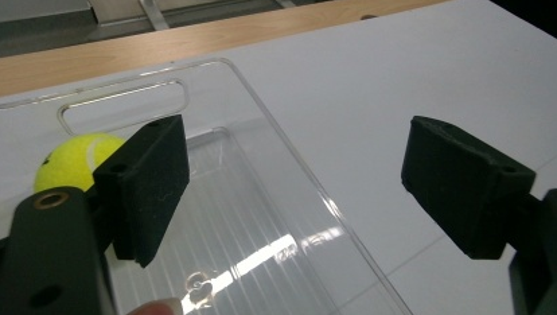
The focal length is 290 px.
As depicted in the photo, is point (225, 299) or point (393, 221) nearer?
point (225, 299)

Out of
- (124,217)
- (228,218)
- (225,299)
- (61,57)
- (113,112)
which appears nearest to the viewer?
(124,217)

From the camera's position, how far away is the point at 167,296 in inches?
7.40

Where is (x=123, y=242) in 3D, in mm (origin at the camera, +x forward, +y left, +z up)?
(75, 40, -22)

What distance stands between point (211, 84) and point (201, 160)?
6.6cm

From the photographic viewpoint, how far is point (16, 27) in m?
1.39

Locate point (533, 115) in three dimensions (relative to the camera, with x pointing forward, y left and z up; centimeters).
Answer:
(36.0, -31.6, 5.2)

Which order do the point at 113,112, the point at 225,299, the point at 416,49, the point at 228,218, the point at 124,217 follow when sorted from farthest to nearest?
the point at 416,49 → the point at 113,112 → the point at 228,218 → the point at 225,299 → the point at 124,217

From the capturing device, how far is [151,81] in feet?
0.67

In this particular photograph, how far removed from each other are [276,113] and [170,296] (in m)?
0.19

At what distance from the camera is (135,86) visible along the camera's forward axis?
0.20 metres

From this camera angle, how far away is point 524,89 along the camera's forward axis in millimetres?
392

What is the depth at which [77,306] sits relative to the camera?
0.04m

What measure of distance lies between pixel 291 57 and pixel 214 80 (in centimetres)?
15.6

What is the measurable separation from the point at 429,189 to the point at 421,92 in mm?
305

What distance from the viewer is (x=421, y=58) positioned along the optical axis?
0.40 m

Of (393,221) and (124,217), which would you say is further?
(393,221)

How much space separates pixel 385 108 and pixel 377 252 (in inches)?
6.72

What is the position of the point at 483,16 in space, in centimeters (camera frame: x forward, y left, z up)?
(51.8, -36.5, 25.0)

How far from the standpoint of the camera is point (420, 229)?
0.24 metres

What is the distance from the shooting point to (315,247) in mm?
215

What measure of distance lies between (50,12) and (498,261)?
76.12 inches

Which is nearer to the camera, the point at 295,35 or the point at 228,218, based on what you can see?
the point at 228,218
